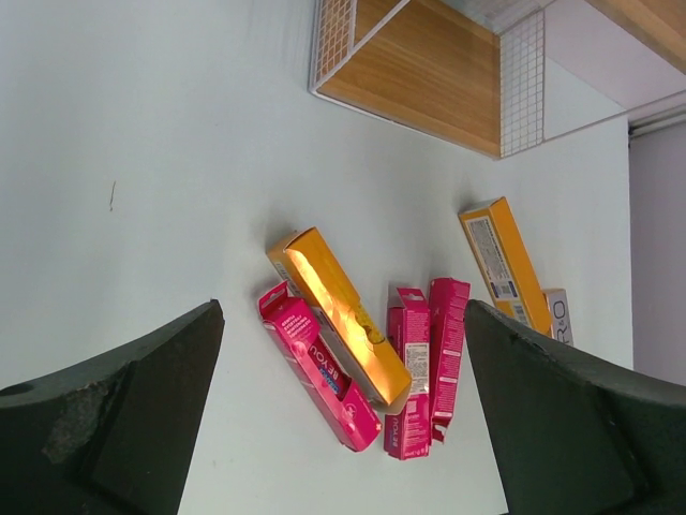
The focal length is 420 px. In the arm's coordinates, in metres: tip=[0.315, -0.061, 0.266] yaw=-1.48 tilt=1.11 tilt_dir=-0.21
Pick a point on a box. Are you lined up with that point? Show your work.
Box: at (303, 260)
Spot straight below the gripper: (196, 317)
Error right in the picture: about 0.080 m
Error up in the picture: about 0.050 m
Picture right, in the arm's axes = (cos(yaw), sin(yaw)) = (cos(-1.48), sin(-1.48)) = (0.091, -0.996)
Picture up, in the arm's axes = (-sin(yaw), cos(yaw)) = (0.996, 0.091)
Move = error right * picture right + error up * picture up = 0.080 * (0.091, -0.996) + 0.050 * (0.996, 0.091) = (0.057, -0.075) m
Target = tip + move = (0.315, -0.061) + (0.057, -0.075) = (0.372, -0.136) m
Distance to move = sqrt(0.057^2 + (-0.075)^2) = 0.094 m
Lined up (within 0.02 m)? 0.094 >= 0.02, so no
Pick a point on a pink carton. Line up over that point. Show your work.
Pink carton: at (292, 324)
Spot straight below the gripper: (196, 317)
Error right in the picture: about 0.077 m
Error up in the picture: about -0.007 m
Picture right, in the arm's axes = (cos(yaw), sin(yaw)) = (cos(-1.48), sin(-1.48)) = (0.091, -0.996)
Picture up, in the arm's axes = (-sin(yaw), cos(yaw)) = (0.996, 0.091)
Move = error right * picture right + error up * picture up = 0.077 * (0.091, -0.996) + (-0.007) * (0.996, 0.091) = (0.000, -0.077) m
Target = tip + move = (0.315, -0.061) + (0.000, -0.077) = (0.315, -0.138) m
Distance to move = sqrt(0.000^2 + (-0.077)^2) = 0.077 m
Lined up already (within 0.02 m)? 0.077 >= 0.02, so no
